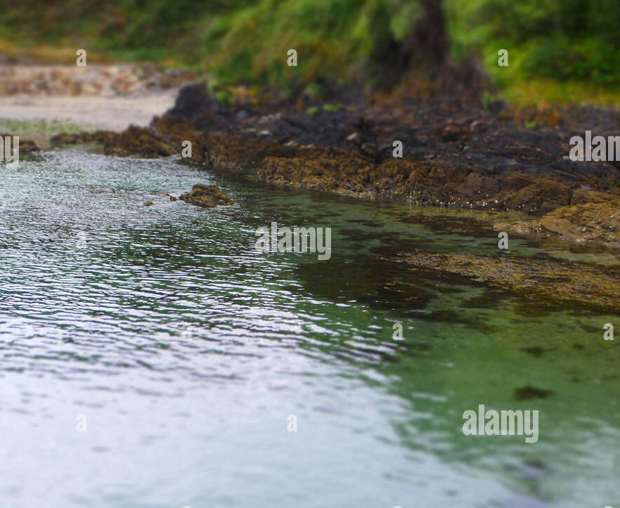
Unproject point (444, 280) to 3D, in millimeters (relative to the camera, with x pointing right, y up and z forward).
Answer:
(2744, -546, 19045)

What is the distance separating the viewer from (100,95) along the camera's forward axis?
7457 centimetres

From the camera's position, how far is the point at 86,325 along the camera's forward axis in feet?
50.6

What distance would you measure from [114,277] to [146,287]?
3.48 ft

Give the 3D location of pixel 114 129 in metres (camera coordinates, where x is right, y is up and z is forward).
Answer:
(-11.73, 7.48, 56.01)

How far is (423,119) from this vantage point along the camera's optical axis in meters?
40.3

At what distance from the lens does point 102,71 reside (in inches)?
3053

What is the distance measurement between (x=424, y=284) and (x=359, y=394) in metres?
6.31

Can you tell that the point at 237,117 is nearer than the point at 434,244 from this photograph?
No

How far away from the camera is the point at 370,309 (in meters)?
16.7

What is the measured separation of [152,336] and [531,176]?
1760cm

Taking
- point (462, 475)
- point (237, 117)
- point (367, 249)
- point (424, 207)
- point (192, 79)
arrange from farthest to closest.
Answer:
point (192, 79)
point (237, 117)
point (424, 207)
point (367, 249)
point (462, 475)

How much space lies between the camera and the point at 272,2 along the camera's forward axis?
5854 centimetres

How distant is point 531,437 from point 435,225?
14.5 metres

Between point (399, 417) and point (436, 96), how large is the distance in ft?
107

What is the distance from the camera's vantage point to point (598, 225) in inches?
943

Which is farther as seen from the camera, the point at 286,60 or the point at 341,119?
the point at 286,60

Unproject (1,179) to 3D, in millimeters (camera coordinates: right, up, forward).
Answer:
(-11269, 2724, 33932)

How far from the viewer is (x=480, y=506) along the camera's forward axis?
9.64 metres

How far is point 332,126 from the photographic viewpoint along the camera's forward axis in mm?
40656

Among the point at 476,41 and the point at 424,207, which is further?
the point at 476,41

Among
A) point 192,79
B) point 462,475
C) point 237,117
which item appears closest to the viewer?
point 462,475

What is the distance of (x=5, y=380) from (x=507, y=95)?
2919 cm
